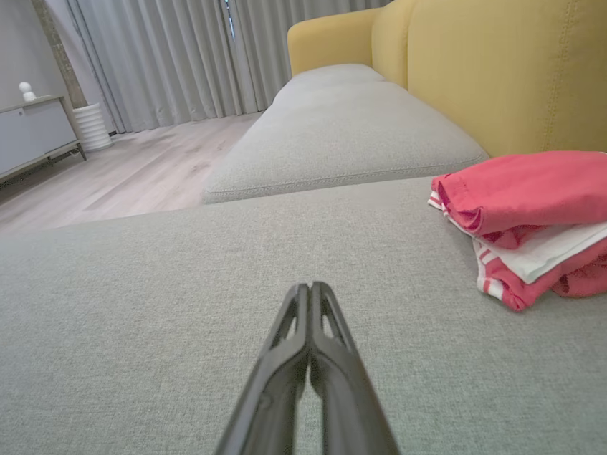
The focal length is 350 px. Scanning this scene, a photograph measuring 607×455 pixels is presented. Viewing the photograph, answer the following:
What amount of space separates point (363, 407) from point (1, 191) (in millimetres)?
3180

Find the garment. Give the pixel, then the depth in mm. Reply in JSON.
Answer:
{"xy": [592, 223], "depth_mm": 217}

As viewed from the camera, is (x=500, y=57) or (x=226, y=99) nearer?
(x=500, y=57)

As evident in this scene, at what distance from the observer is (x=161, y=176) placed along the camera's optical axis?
82.71 inches

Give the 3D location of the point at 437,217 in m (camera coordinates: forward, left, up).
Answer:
(0.336, -0.127, 0.009)

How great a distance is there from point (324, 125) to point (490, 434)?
0.74 meters

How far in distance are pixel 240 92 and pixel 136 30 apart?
1.10 meters

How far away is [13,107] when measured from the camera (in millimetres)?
2285

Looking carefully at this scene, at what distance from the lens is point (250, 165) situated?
0.70m

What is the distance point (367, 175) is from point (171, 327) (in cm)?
45.5

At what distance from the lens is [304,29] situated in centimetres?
260.5

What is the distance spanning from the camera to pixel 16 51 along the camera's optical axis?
277.2cm

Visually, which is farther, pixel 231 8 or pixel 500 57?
pixel 231 8

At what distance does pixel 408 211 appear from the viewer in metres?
0.35

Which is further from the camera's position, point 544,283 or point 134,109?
point 134,109

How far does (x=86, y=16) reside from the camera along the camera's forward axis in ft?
11.32

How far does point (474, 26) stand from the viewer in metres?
0.76

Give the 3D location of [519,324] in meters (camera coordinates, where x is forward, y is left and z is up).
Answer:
(0.205, -0.131, -0.059)
